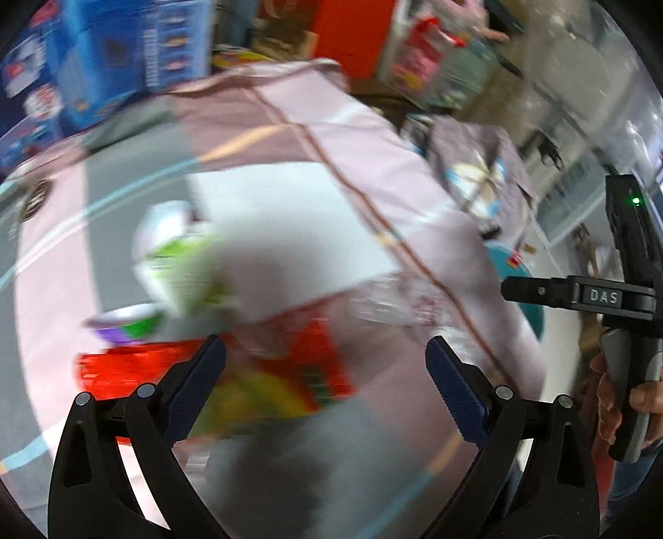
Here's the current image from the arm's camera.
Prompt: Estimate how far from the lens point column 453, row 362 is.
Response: about 0.083m

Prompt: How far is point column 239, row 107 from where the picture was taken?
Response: about 0.315m

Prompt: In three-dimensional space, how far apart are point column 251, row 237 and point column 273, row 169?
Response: about 0.088m

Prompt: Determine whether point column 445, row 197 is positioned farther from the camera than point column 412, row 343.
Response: yes

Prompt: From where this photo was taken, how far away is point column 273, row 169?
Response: about 0.215m

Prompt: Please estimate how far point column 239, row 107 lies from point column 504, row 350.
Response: about 0.490m

